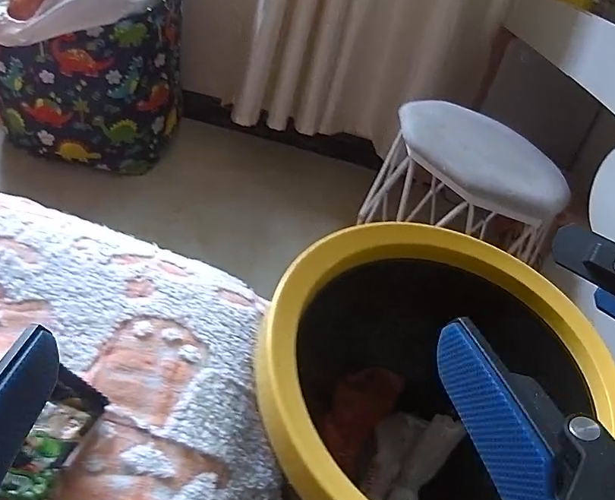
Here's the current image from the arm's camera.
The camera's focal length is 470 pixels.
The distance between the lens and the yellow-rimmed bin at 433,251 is 0.362 m.
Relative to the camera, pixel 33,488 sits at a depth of 0.152 m.
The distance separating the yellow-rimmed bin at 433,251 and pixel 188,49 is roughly 1.158 m.
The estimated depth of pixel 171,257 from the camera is 0.317 m.
